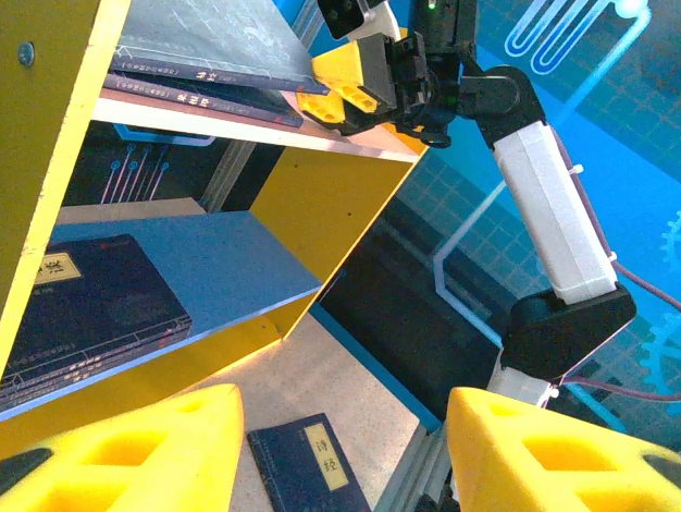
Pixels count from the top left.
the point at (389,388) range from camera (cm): 87.2
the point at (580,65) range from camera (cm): 67.4
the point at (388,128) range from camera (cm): 62.5
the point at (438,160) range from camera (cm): 80.1
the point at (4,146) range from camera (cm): 21.4
